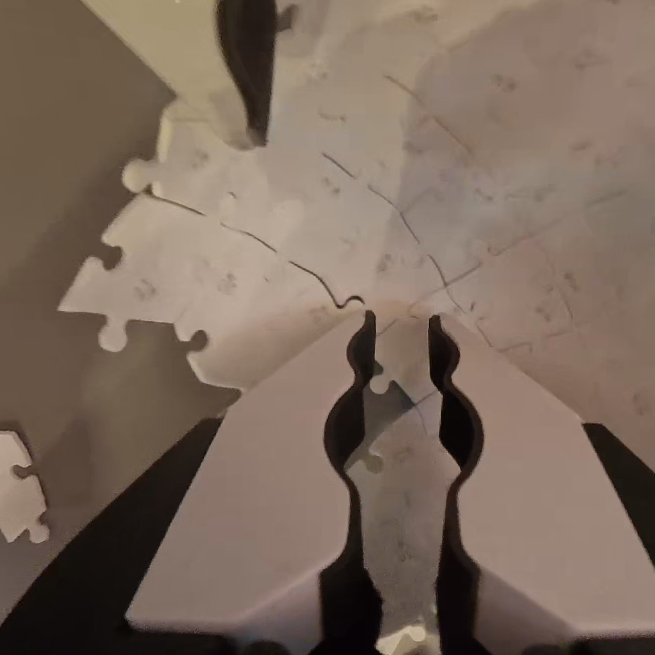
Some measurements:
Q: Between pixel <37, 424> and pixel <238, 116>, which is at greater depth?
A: Pixel <37, 424>
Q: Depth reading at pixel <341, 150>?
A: Around 4.8 inches
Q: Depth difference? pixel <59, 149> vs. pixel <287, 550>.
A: Around 3.8 inches
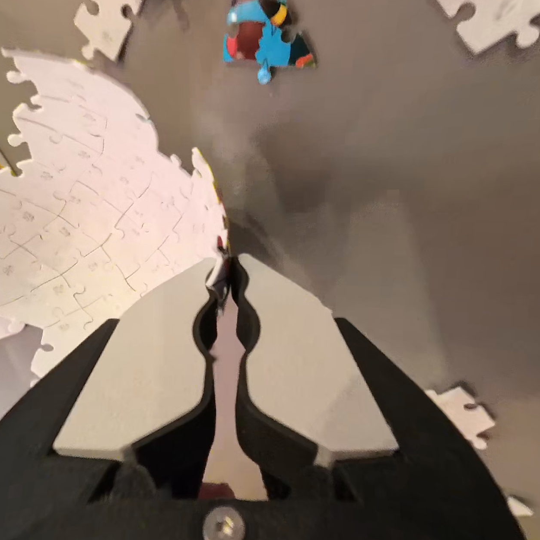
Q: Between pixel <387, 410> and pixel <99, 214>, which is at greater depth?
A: Pixel <99, 214>
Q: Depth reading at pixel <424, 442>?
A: Around 2.6 inches
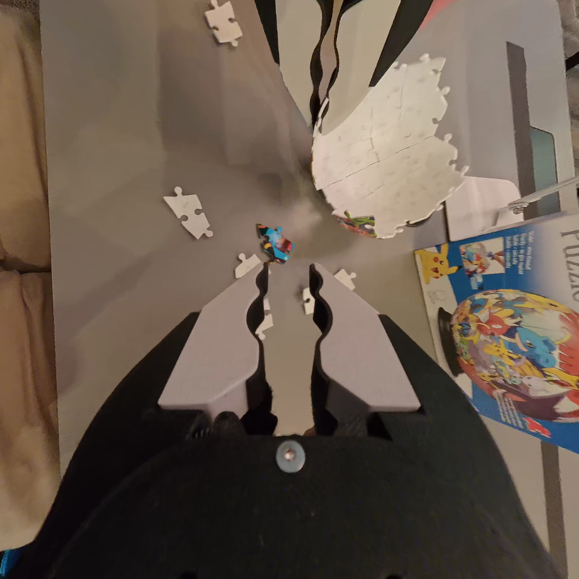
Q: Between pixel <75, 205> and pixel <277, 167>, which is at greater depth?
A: Pixel <277, 167>
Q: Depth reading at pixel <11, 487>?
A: Around 7.0 inches
